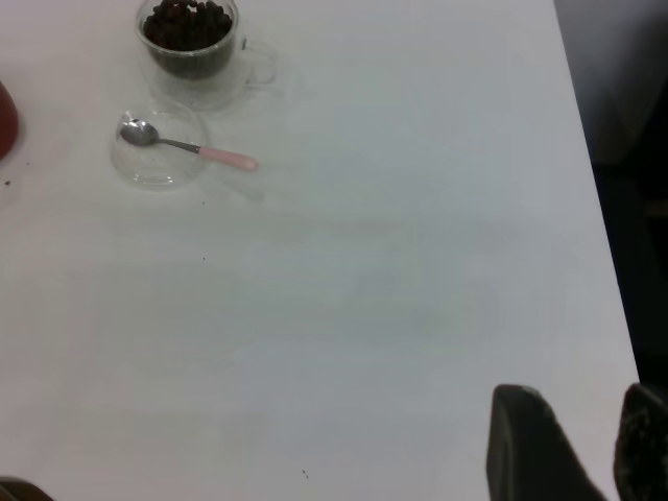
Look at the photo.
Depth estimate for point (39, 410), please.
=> 45.0 cm.
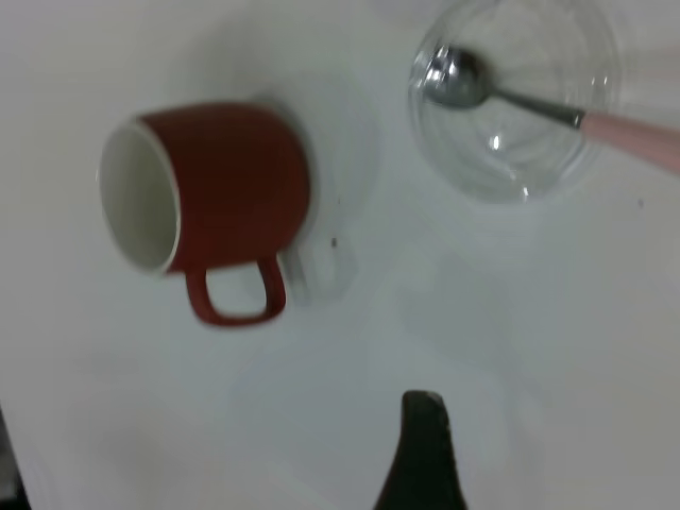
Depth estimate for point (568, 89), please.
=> 25.7 cm.
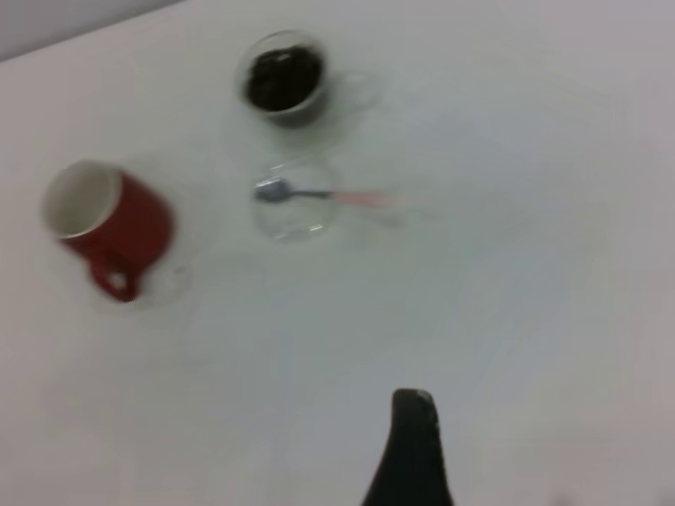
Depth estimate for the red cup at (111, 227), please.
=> 54.4 cm.
